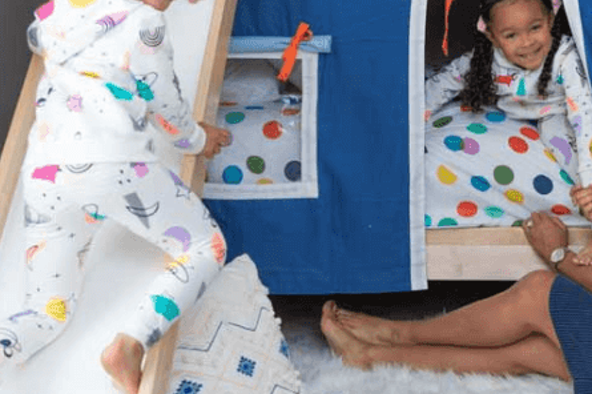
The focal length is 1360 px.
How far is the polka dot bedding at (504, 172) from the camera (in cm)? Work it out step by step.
Endpoints: (425, 164), (575, 164)
Actual size ≈ 34.7 cm
Apparent size = 575 - 425 = 150 px
Distance = focal length × actual size / apparent size = 1360 × 34.7 / 150 = 314.6 cm
